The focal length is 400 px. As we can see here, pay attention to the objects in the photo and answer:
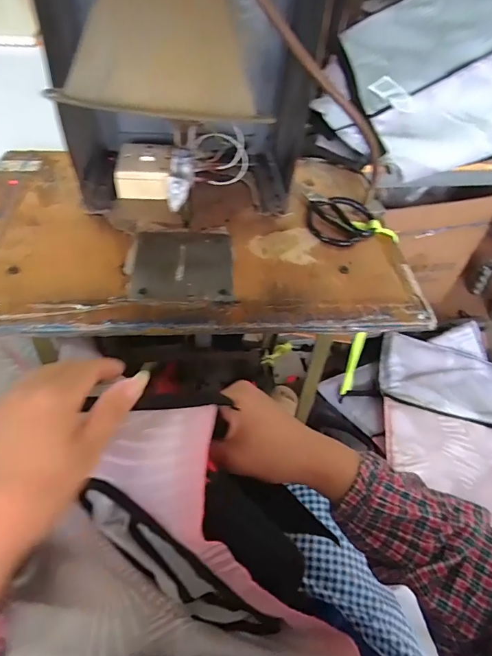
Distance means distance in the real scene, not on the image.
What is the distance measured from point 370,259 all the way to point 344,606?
42.2 centimetres

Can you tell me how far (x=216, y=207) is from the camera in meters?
0.61

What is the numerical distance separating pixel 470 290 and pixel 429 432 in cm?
62.7

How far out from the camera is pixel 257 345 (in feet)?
3.98

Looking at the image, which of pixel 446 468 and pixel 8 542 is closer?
pixel 8 542

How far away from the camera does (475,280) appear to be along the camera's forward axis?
54.98 inches

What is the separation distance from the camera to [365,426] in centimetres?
113.6

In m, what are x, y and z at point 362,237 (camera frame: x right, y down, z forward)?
(0.172, -0.133, 0.591)

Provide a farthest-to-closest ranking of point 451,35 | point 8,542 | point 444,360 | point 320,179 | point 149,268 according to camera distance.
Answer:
point 444,360
point 451,35
point 320,179
point 149,268
point 8,542

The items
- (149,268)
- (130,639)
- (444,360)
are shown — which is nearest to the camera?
(130,639)

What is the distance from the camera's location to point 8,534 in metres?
0.22

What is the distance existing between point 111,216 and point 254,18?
0.35 meters

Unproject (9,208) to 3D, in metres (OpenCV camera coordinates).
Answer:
(-0.336, -0.170, 0.569)

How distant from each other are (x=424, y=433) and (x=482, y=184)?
66.7 centimetres

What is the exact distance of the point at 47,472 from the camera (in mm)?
238

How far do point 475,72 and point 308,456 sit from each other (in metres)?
0.82

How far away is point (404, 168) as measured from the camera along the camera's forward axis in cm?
77.4

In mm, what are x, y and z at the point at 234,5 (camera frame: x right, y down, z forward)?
(-17, -456, 568)

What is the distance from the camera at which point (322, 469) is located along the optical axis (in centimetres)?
31.3

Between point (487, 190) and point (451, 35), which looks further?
point (487, 190)

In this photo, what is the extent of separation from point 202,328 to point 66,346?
1.764 ft

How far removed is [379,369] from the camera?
1214 millimetres

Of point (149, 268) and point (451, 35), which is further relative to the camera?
point (451, 35)
